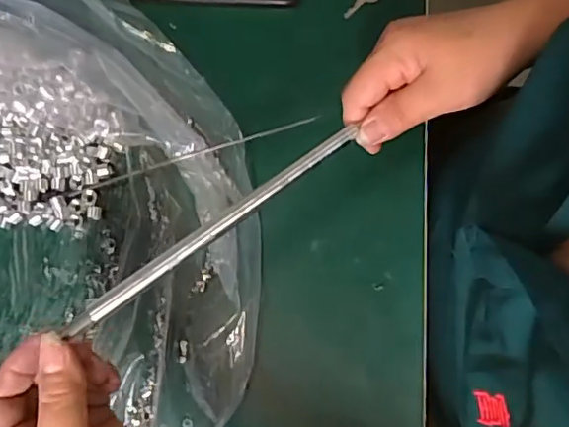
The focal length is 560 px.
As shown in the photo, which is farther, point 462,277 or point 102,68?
point 102,68

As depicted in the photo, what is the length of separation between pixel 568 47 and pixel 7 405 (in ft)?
1.102

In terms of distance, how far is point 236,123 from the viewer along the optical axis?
0.426m

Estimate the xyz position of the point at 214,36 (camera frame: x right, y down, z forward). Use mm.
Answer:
(-57, -145, 455)

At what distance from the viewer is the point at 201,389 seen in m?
0.395

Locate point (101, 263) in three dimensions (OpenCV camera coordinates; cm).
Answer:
(-14.2, 3.9, 43.2)

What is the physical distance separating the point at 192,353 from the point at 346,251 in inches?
5.39

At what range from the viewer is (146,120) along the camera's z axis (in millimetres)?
436

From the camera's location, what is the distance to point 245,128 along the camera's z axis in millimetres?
426

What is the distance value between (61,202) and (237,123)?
0.151m

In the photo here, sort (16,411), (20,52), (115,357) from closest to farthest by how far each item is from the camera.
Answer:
(16,411) < (115,357) < (20,52)

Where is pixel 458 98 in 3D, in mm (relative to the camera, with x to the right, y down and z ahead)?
(105, -69, 336)

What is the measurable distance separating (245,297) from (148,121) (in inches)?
6.25

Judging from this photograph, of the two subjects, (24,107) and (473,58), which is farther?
(24,107)

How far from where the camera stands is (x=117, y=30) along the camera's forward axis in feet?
1.416

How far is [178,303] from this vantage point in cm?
41.6

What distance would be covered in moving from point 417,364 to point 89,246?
0.264 m

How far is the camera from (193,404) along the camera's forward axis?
0.399 meters

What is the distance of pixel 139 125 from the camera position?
0.441 m

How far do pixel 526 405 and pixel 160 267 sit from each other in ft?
0.645

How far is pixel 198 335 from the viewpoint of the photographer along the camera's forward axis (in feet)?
1.343

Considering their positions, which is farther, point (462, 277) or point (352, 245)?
point (352, 245)

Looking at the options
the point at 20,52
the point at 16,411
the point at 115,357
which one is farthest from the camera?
the point at 20,52
